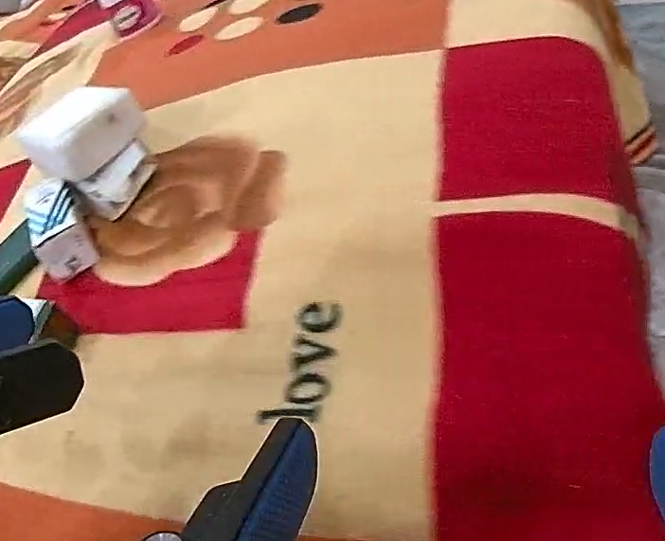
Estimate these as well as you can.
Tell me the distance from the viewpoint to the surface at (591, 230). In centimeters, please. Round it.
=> 20 centimeters
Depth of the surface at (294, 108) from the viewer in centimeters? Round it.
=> 32 centimeters
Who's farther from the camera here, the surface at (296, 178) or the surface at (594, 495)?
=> the surface at (296, 178)
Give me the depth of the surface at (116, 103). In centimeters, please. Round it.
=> 31 centimeters
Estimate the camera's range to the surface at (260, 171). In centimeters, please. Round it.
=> 30 centimeters
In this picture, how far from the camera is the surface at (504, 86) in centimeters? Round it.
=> 27 centimeters
